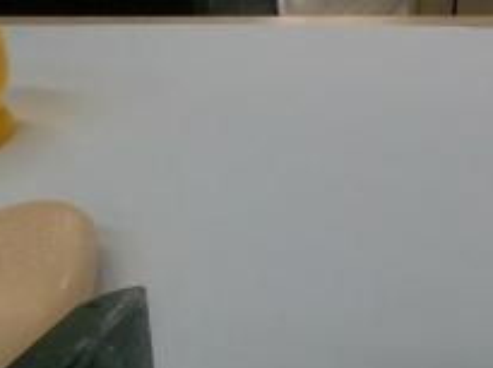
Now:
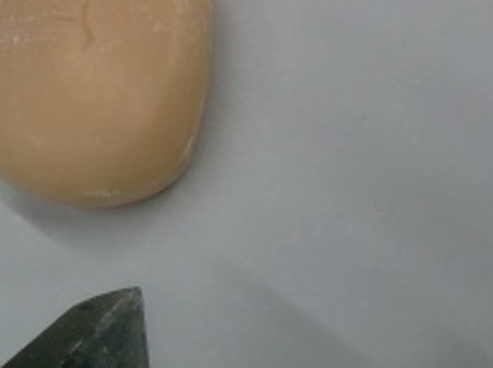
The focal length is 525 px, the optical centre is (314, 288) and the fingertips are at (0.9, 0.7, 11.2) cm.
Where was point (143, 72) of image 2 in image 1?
[40, 283]
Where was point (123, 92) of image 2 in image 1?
[23, 298]
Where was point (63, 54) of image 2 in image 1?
out of view
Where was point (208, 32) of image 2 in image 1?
[92, 260]
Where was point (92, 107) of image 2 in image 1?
out of view
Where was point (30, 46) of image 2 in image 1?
out of view
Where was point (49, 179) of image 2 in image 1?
out of view
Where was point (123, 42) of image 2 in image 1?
[26, 269]
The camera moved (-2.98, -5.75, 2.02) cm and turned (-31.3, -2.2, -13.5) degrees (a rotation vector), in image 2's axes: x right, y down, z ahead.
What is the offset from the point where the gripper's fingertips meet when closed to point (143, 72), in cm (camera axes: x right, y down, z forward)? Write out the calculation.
Match in image 1: (40, 283)
Lens distortion: small
With the camera's turn undone = (40, 283) rotated by (31.3, 2.2, 13.5) degrees = (58, -113)
Shift in y = -113 - 72 = -185 px
Pixels from centre = -113 - 288 = -401 px
Depth = (focal length * move down - pixels from centre * move ahead) / shift = (525 * (-5.75) - (-401) * 2.02) / (-185) = (-3018.75 - (-810.02)) / (-185) = -2208.73 / (-185) = 11.9 cm
Right of the camera = (x - centre x) * depth / focal length = (143 - 314) * 11.9 / 525 = -3.9 cm
Down from the camera = (y - centre y) * depth / focal length = (72 - 288) * 11.9 / 525 = -4.9 cm
Offset = (right, down, depth) - fingertips = (-3.9, -4.9, 11.9) - (0.9, 0.7, 11.2) = (-4.8, -5.6, 0.7) cm
Would the fingertips close on that exact spot? no
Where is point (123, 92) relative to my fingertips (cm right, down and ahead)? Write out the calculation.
Match in image 1: (23, 298)
Lens distortion: small
With the camera's turn undone = (23, 298) rotated by (31.3, 2.2, 13.5) degrees = (39, -97)
Shift in y = -97 - 92 = -189 px
Pixels from centre = -97 - 288 = -385 px
Depth = (focal length * move down - pixels from centre * move ahead) / shift = (525 * (-5.75) - (-385) * 2.02) / (-189) = (-3018.75 - (-777.7)) / (-189) = -2241.05 / (-189) = 11.9 cm
Right of the camera = (x - centre x) * depth / focal length = (123 - 314) * 11.9 / 525 = -4.3 cm
Down from the camera = (y - centre y) * depth / focal length = (92 - 288) * 11.9 / 525 = -4.4 cm
Offset = (right, down, depth) - fingertips = (-4.3, -4.4, 11.9) - (0.9, 0.7, 11.2) = (-5.2, -5.1, 0.7) cm
Would the fingertips close on that exact spot? no
